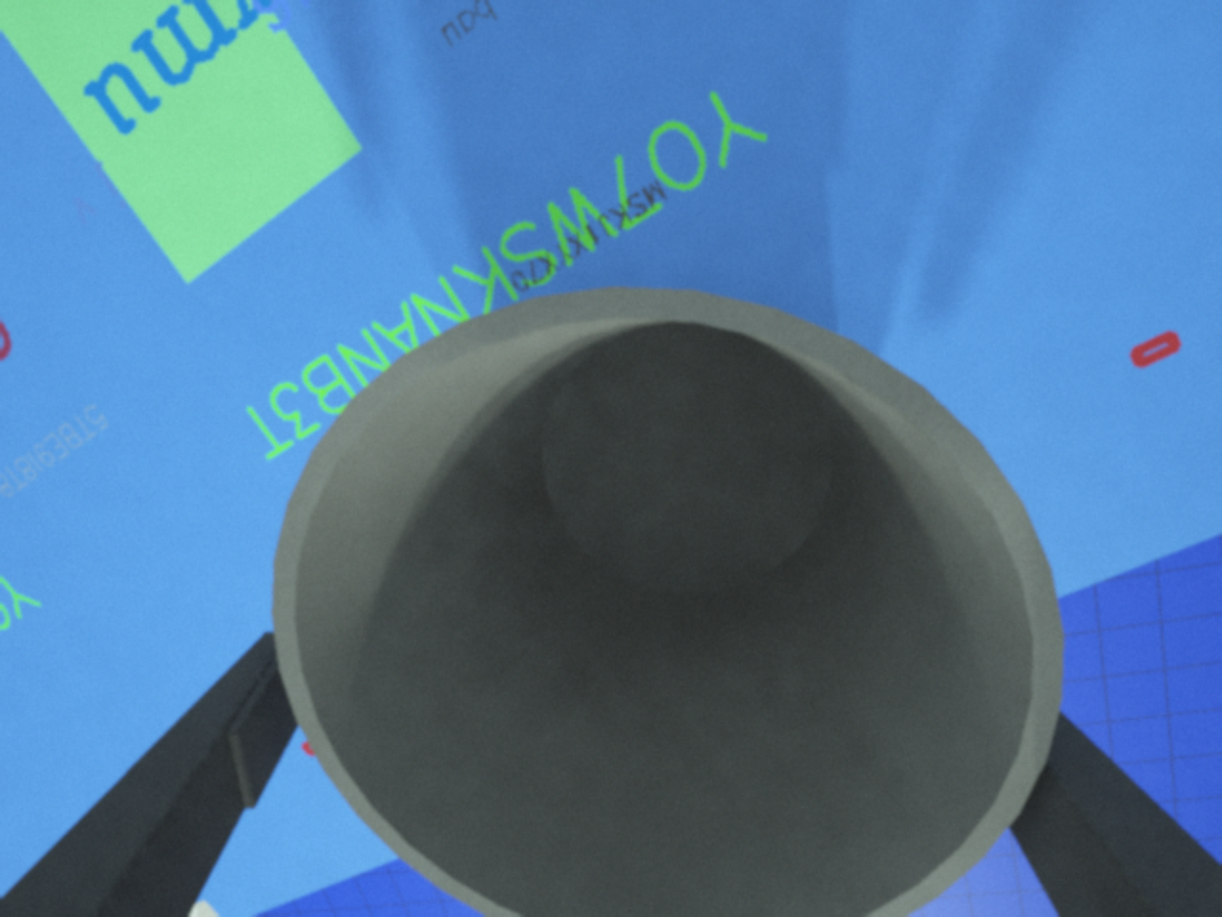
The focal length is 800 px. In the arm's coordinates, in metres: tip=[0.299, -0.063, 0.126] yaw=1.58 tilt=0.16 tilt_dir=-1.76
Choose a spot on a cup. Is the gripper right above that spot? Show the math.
Cup: at (667, 616)
Going straight down, the gripper lands at: (649, 530)
Gap right in the picture: about 0.004 m
Gap up in the picture: about -0.015 m
Picture right, in the arm's axes = (cos(yaw), sin(yaw)) = (cos(1.58), sin(1.58)) = (-0.009, 1.000)
Picture up, in the arm's axes = (-sin(yaw), cos(yaw)) = (-1.000, -0.009)
Move = gap right * picture right + gap up * picture up = 0.004 * (-0.009, 1.000) + (-0.015) * (-1.000, -0.009) = (0.015, 0.004) m
New position = tip + move = (0.299, -0.063) + (0.015, 0.004) = (0.314, -0.059) m
Distance to move = sqrt(0.015^2 + 0.004^2) = 0.016 m
Lined up (within 0.02 m)? 0.016 < 0.02, so yes
